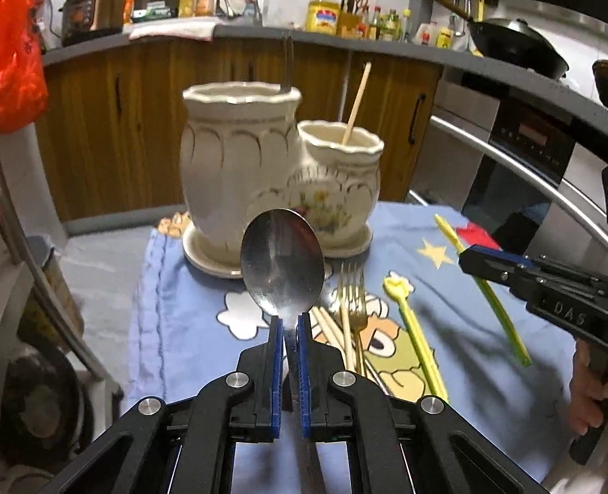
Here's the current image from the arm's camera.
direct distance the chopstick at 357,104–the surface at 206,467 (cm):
28.6
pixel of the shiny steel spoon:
283,261
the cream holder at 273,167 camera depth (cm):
18.1
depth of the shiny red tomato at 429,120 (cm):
no shiny red tomato in view
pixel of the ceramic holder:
241,157
